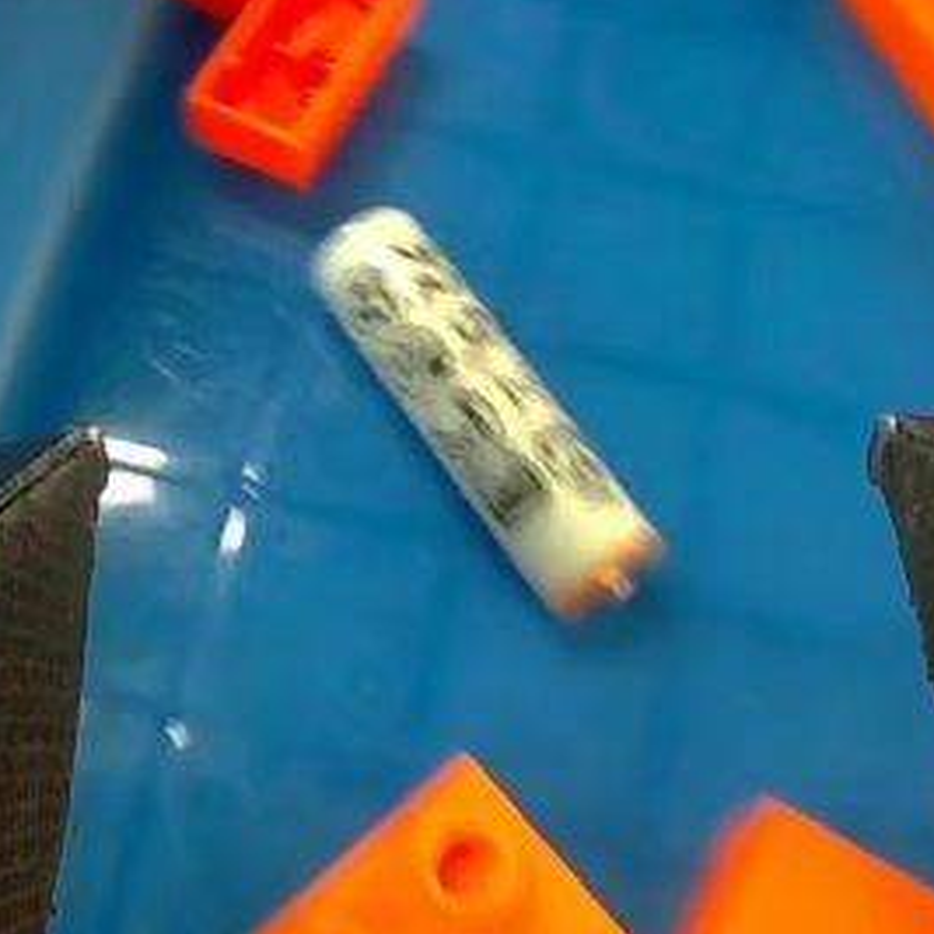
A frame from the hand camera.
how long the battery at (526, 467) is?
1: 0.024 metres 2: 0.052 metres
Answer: 2: 0.052 metres
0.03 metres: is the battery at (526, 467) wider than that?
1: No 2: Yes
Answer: 1: No
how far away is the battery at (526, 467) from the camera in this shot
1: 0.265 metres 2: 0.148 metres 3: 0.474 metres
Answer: 2: 0.148 metres
